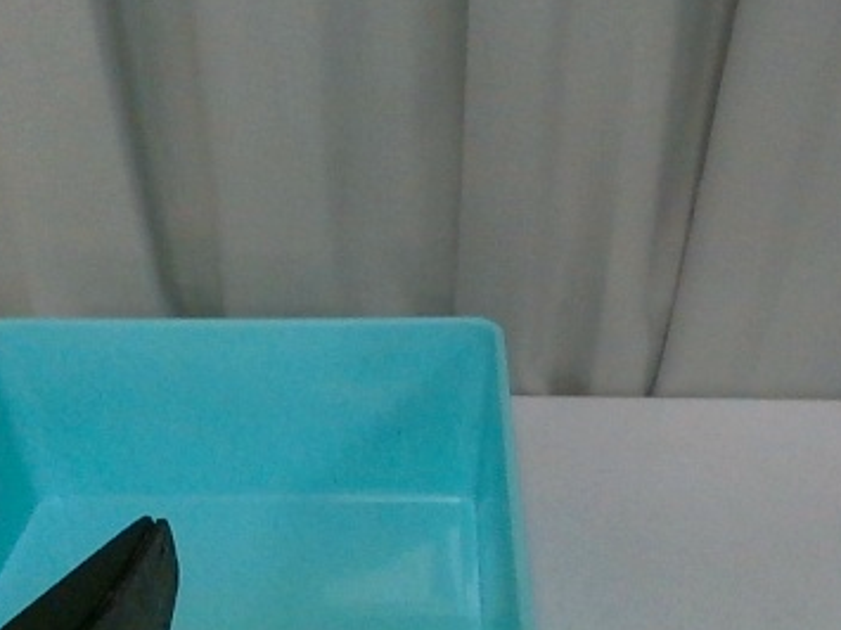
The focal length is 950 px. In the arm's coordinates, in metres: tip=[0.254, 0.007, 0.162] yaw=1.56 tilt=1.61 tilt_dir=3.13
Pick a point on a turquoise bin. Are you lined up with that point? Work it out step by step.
Turquoise bin: at (505, 526)
Going straight down, the gripper lands: below the picture
Error right in the picture ≈ 0.012 m
Error up in the picture ≈ 0.180 m
Picture right, in the arm's axes = (cos(yaw), sin(yaw)) = (cos(1.56), sin(1.56)) = (0.011, 1.000)
Picture up, in the arm's axes = (-sin(yaw), cos(yaw)) = (-1.000, 0.011)
Move = error right · picture right + error up · picture up = 0.012 · (0.011, 1.000) + 0.180 · (-1.000, 0.011) = (-0.180, 0.014) m
Target = tip + move = (0.254, 0.007) + (-0.180, 0.014) = (0.074, 0.021) m
Distance to move = √((-0.180)² + 0.014²) = 0.181 m
Lined up (within 0.02 m)? 0.181 ≥ 0.02, so no
